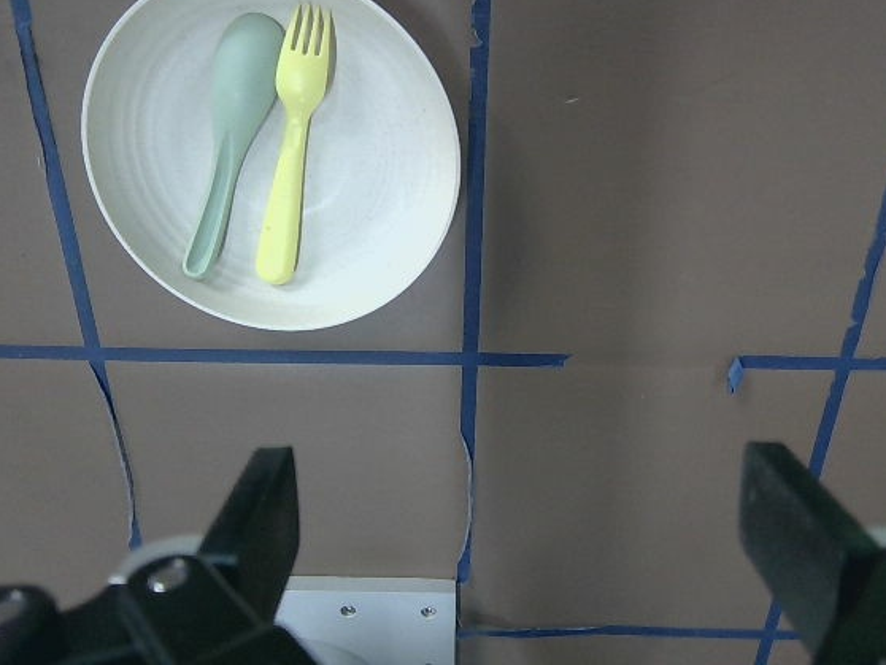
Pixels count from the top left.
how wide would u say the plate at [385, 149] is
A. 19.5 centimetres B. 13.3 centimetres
A

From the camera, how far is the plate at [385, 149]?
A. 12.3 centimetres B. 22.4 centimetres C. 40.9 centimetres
C

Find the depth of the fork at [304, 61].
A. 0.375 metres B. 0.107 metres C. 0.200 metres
A

